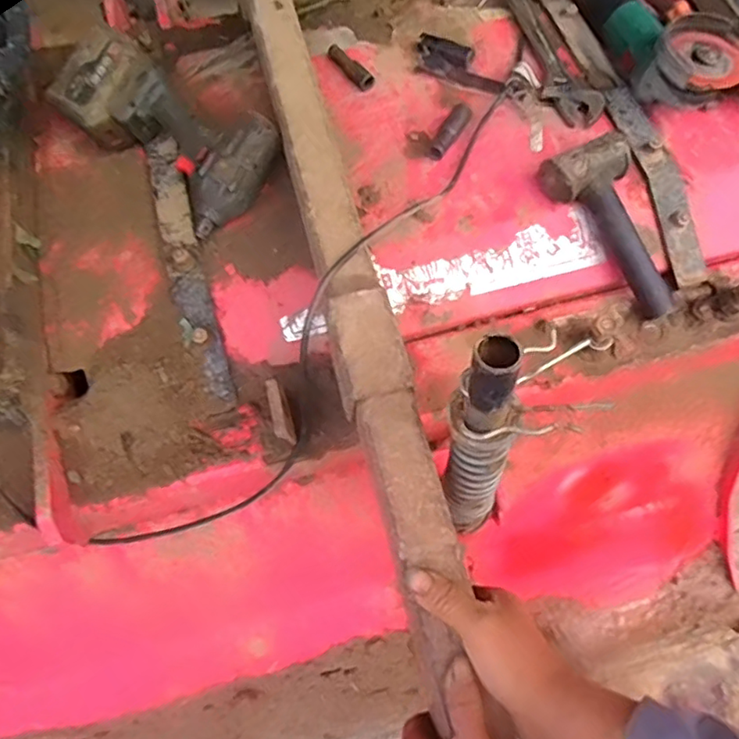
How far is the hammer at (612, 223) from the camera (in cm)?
67.7
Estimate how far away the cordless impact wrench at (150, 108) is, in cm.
68.0
